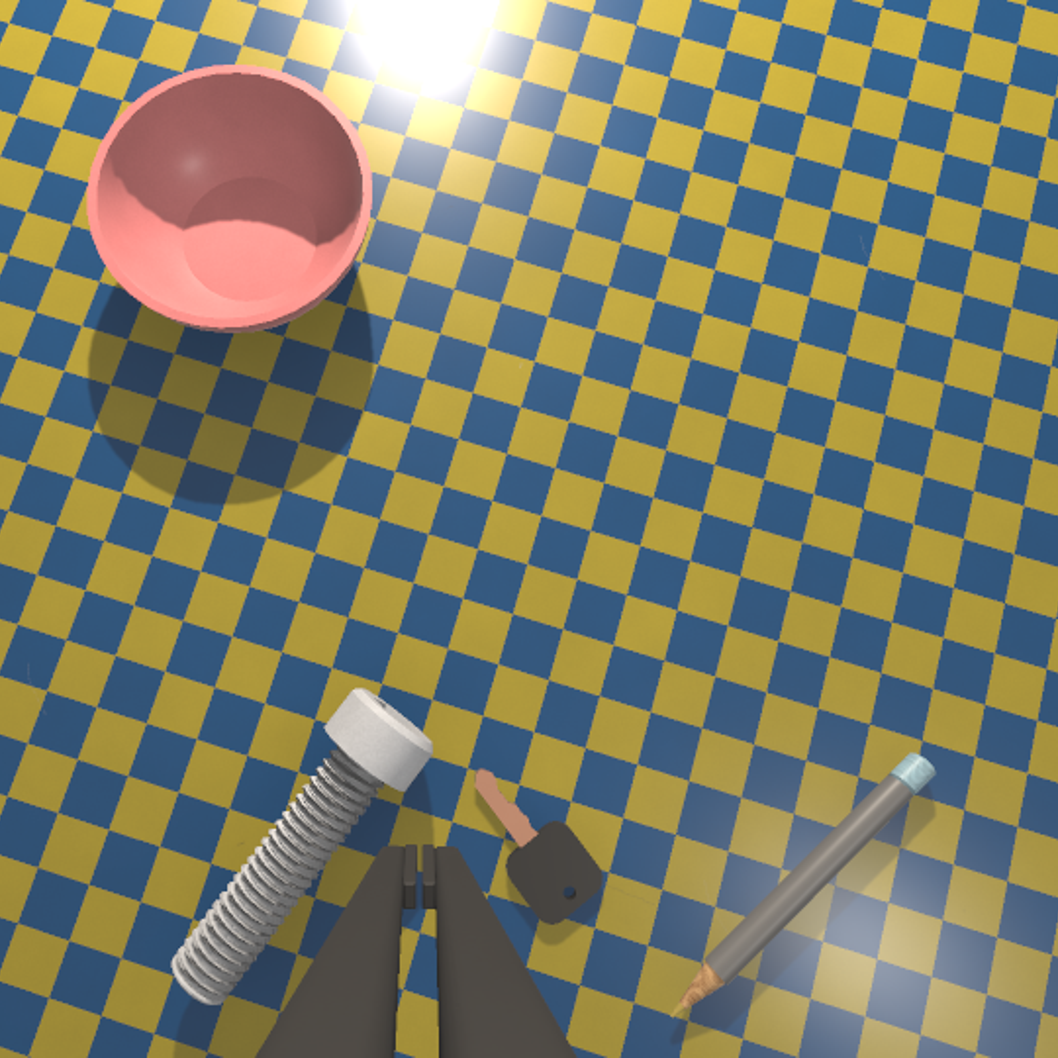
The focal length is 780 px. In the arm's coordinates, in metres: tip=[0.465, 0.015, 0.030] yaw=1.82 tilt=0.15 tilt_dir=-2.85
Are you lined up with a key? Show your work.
Key: pixel (543, 859)
Spot straight below the gripper: (422, 778)
Offset right in the image ≈ 0.037 m
Offset up in the image ≈ -0.023 m
Image right, in the arm's axes = (cos(yaw), sin(yaw)) = (cos(1.82), sin(1.82)) = (-0.247, 0.969)
Image up, in the arm's axes = (-sin(yaw), cos(yaw)) = (-0.969, -0.247)
Move = offset right · image right + offset up · image up = 0.037 · (-0.247, 0.969) + (-0.023) · (-0.969, -0.247) = (0.013, 0.042) m
Target = tip + move = (0.465, 0.015) + (0.013, 0.042) = (0.478, 0.057) m
Length of the move = √(0.013² + 0.042²) = 0.044 m
Lined up (within 0.02 m)? 0.044 ≥ 0.02, so no
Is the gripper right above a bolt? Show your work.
Bolt: pixel (300, 843)
Spot straight below the gripper: (422, 778)
Offset right in the image ≈ -0.035 m
Offset up in the image ≈ -0.015 m
Image right, in the arm's axes = (cos(yaw), sin(yaw)) = (cos(1.82), sin(1.82)) = (-0.247, 0.969)
Image up, in the arm's axes = (-sin(yaw), cos(yaw)) = (-0.969, -0.247)
Move = offset right · image right + offset up · image up = -0.035 · (-0.247, 0.969) + (-0.015) · (-0.969, -0.247) = (0.023, -0.030) m
Target = tip + move = (0.465, 0.015) + (0.023, -0.030) = (0.488, -0.015) m
Length of the move = √(0.023² + (-0.030)²) = 0.038 m
Lined up (within 0.02 m)? 0.038 ≥ 0.02, so no
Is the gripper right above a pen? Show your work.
Pen: pixel (808, 878)
Spot straight below the gripper: (422, 778)
Offset right in the image ≈ 0.117 m
Offset up in the image ≈ -0.027 m
Image right, in the arm's axes = (cos(yaw), sin(yaw)) = (cos(1.82), sin(1.82)) = (-0.247, 0.969)
Image up, in the arm's axes = (-sin(yaw), cos(yaw)) = (-0.969, -0.247)
Move = offset right · image right + offset up · image up = 0.117 · (-0.247, 0.969) + (-0.027) · (-0.969, -0.247) = (-0.003, 0.120) m
Target = tip + move = (0.465, 0.015) + (-0.003, 0.120) = (0.462, 0.135) m
Length of the move = √((-0.003)² + 0.120²) = 0.120 m
Lined up (within 0.02 m)? 0.120 ≥ 0.02, so no
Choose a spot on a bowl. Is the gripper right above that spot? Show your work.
Bowl: pixel (230, 198)
Spot straight below the gripper: (422, 778)
Offset right in the image ≈ -0.070 m
Offset up in the image ≈ 0.197 m
Image right, in the arm's axes = (cos(yaw), sin(yaw)) = (cos(1.82), sin(1.82)) = (-0.247, 0.969)
Image up, in the arm's axes = (-sin(yaw), cos(yaw)) = (-0.969, -0.247)
Move = offset right · image right + offset up · image up = -0.070 · (-0.247, 0.969) + 0.197 · (-0.969, -0.247) = (-0.174, -0.116) m
Target = tip + move = (0.465, 0.015) + (-0.174, -0.116) = (0.291, -0.101) m
Length of the move = √((-0.174)² + (-0.116)²) = 0.209 m
Lined up (within 0.02 m)? 0.209 ≥ 0.02, so no
